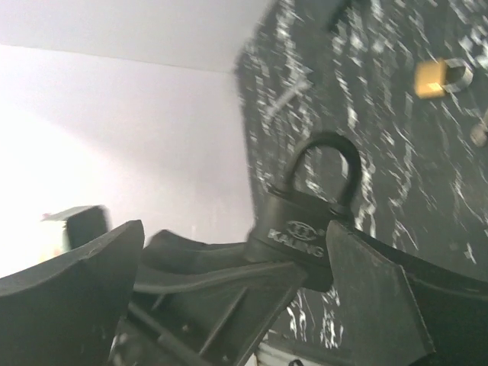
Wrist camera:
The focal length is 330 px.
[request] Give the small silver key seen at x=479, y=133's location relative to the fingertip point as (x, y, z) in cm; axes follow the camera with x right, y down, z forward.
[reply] [24.7, -7.0, 17.6]
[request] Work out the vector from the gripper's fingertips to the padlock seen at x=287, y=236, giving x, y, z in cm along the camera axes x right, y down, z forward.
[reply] [3.5, 1.1, 3.9]
